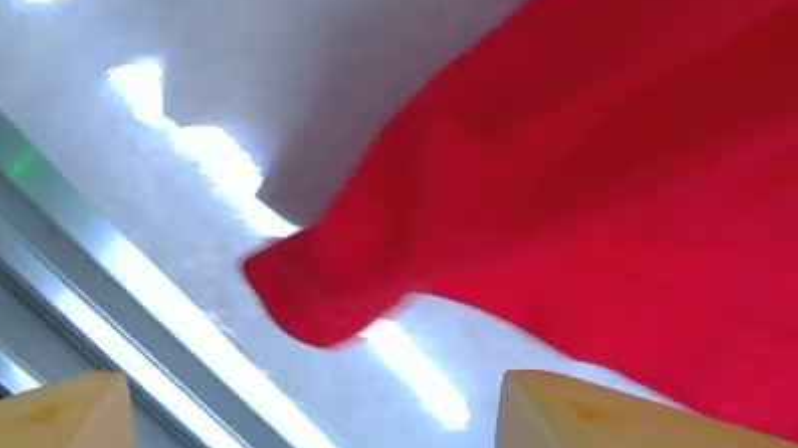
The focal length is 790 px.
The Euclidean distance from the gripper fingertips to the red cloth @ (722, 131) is 87 millimeters.
